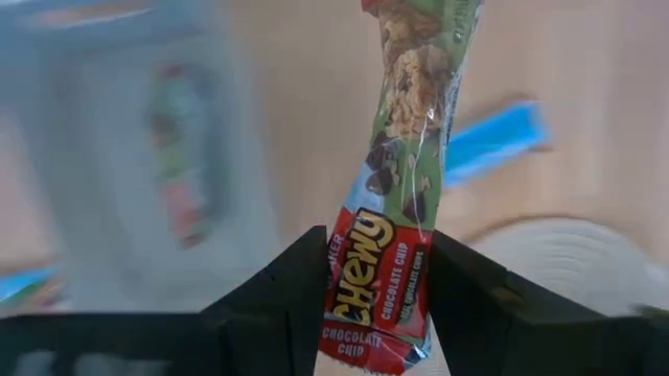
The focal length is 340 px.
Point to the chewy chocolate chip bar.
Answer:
[392, 209]

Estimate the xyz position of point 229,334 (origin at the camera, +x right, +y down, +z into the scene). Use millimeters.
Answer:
(-11, 15, 34)

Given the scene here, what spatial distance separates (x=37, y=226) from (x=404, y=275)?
295mm

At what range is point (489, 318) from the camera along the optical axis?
0.200 feet

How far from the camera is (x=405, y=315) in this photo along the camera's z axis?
0.082m

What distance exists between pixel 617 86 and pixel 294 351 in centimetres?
27.1

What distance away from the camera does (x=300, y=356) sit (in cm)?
7.0

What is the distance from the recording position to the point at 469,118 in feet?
0.757

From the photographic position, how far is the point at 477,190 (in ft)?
0.800

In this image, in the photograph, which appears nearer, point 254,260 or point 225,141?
point 225,141

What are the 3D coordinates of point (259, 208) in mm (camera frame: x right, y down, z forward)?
(-55, 15, 248)

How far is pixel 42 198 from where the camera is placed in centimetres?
24.8

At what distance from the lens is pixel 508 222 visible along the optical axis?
25.0 centimetres

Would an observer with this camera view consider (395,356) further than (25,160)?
No

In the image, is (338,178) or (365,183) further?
(338,178)

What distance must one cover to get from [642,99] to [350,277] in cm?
26.0

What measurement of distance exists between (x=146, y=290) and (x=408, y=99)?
251mm

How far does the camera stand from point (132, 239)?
0.254 metres
